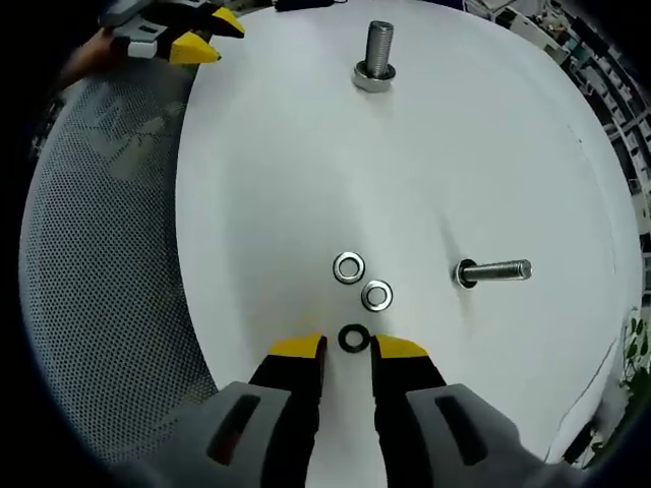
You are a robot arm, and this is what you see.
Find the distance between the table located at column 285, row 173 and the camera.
Around 14.2 centimeters
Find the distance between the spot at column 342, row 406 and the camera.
Around 11.4 centimeters
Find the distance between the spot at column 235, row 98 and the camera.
Around 15.9 centimeters
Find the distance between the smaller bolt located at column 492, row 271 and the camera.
Around 9.2 centimeters
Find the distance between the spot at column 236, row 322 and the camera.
Around 12.5 centimeters
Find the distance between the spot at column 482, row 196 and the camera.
Around 13.8 centimeters
